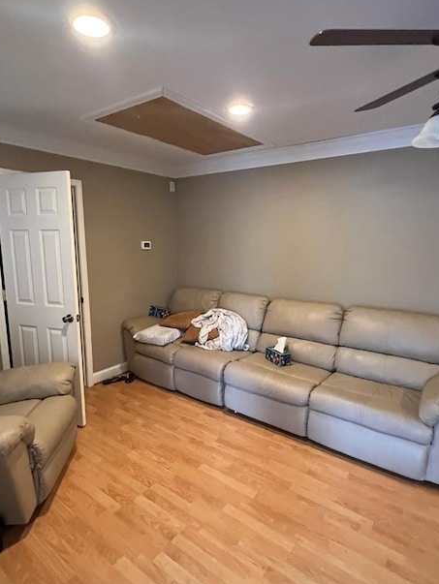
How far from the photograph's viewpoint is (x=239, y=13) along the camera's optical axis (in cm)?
131

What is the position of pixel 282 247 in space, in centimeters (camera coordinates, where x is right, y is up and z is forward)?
(68, 48, 348)

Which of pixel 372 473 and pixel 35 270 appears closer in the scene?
pixel 372 473

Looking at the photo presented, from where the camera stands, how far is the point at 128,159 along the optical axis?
3.60 m

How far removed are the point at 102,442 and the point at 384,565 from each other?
199 centimetres

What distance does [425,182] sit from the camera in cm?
267

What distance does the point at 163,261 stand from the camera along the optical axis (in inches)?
167

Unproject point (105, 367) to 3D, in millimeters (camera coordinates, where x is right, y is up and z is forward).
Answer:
(-1301, -859, 3648)

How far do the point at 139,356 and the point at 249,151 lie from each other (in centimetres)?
251

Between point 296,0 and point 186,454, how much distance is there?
2.65 m

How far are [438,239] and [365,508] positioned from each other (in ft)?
6.84

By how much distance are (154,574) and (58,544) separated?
1.83 ft

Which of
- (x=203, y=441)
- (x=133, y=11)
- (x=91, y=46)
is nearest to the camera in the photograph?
(x=133, y=11)

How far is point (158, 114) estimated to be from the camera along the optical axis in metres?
2.35

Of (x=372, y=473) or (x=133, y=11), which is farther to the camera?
(x=372, y=473)

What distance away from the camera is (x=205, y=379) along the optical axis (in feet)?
10.0

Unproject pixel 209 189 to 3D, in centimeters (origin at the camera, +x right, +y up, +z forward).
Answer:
(-12, 126, 399)

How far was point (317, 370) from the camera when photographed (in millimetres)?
2831

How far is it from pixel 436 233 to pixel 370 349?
108 cm

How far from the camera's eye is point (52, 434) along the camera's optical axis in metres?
1.92

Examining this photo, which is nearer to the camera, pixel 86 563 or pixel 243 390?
pixel 86 563

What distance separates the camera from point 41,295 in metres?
2.74

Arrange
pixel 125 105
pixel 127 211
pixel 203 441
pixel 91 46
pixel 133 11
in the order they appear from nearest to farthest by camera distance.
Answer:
pixel 133 11 < pixel 91 46 < pixel 125 105 < pixel 203 441 < pixel 127 211
